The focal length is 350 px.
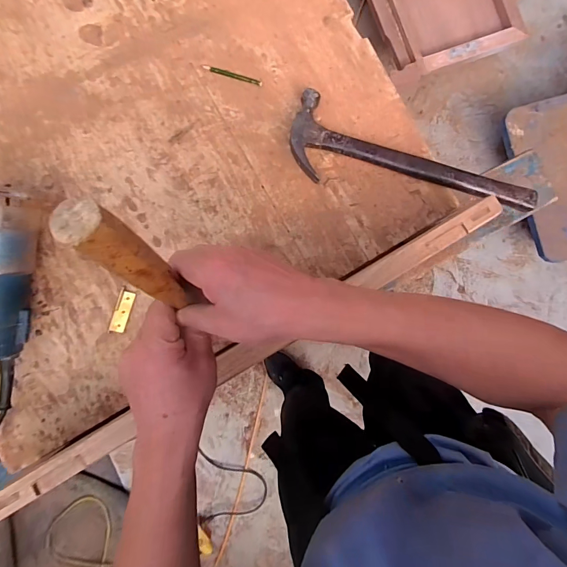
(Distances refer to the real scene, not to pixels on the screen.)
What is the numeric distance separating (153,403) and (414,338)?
0.689 ft

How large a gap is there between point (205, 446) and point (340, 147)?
1.125 metres

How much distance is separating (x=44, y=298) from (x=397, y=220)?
1.765ft

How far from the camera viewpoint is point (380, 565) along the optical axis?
269mm

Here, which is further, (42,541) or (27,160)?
(42,541)

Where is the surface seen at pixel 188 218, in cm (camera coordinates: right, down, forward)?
(-14.1, -10.2, 54.1)

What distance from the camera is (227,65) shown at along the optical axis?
1.723 ft

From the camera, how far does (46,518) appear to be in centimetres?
126.3

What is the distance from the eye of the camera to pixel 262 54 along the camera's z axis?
52.5 centimetres

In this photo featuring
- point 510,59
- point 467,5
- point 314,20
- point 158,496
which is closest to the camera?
point 158,496

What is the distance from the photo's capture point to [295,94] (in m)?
0.531

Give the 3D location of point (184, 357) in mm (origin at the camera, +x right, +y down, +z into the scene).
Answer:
(-79, 58, 304)

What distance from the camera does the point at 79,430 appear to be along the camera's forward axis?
1.837 feet

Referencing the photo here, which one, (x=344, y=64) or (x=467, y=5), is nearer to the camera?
(x=344, y=64)

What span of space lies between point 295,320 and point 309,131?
0.349 m

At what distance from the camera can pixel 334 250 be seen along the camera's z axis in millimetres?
548

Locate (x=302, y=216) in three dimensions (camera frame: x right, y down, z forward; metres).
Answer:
(0.033, -0.109, 0.544)

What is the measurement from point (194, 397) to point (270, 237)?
0.297 meters

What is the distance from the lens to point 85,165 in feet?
1.753

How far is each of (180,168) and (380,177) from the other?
0.310 metres

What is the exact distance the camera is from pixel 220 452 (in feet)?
4.233

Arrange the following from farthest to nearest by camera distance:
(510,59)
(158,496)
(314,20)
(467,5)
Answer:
(510,59) > (467,5) > (314,20) > (158,496)

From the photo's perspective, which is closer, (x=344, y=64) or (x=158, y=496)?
(x=158, y=496)
